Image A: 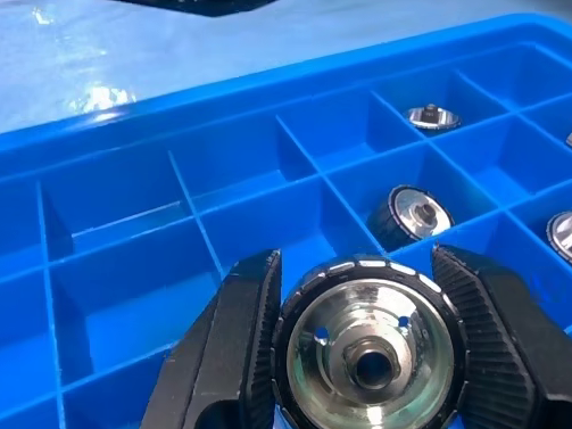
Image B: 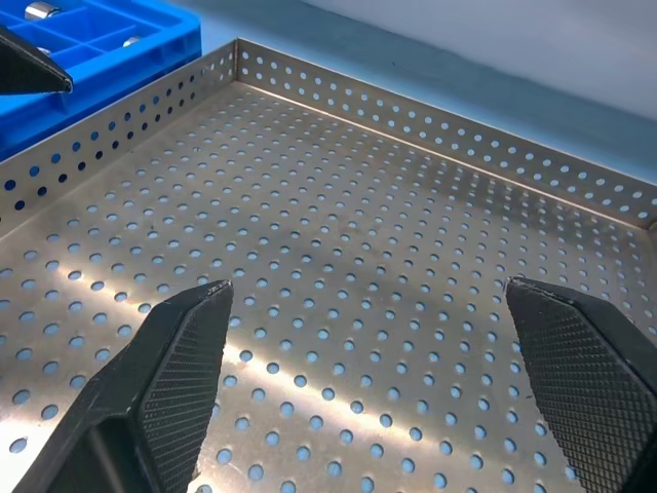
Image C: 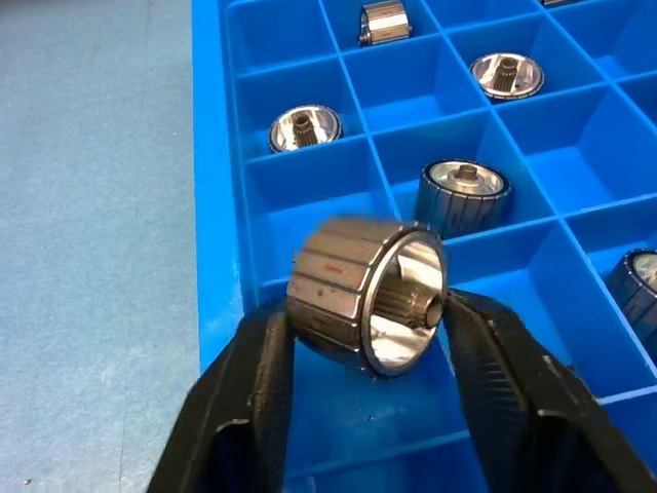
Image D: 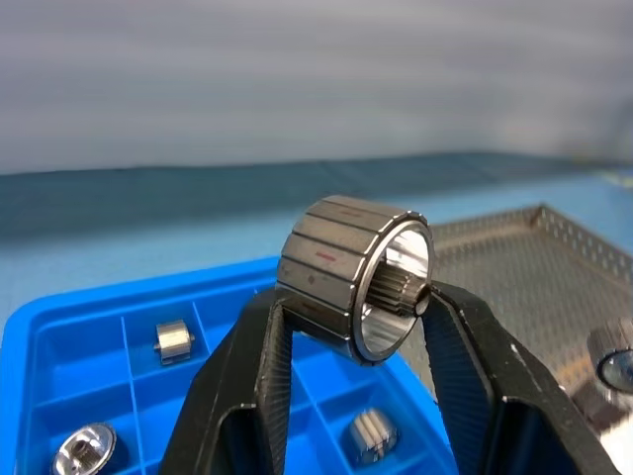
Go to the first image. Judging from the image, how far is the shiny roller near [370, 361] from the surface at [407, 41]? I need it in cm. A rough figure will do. 21 cm
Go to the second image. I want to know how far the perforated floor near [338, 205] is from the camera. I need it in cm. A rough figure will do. 33 cm
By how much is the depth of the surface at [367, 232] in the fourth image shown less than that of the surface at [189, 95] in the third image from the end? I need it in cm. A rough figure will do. 28 cm
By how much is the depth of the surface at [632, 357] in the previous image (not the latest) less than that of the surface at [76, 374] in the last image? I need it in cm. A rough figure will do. 15 cm
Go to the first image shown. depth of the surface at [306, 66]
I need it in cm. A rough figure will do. 22 cm
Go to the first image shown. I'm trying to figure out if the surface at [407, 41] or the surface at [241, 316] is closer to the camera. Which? the surface at [241, 316]
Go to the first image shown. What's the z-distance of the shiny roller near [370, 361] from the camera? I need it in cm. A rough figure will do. 8 cm
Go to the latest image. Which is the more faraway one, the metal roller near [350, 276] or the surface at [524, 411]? the metal roller near [350, 276]
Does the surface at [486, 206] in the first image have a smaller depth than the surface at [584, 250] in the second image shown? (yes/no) yes
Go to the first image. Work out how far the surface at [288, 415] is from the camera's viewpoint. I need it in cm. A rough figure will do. 8 cm
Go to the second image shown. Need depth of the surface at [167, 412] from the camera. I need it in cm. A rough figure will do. 7 cm
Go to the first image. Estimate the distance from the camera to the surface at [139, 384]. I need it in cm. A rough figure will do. 14 cm
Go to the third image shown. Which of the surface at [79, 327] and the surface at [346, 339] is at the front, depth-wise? the surface at [346, 339]
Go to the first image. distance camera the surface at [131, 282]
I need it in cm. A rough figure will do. 18 cm
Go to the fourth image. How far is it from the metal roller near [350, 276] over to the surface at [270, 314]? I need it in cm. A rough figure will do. 2 cm
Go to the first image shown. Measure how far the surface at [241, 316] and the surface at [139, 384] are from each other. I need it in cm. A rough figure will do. 9 cm
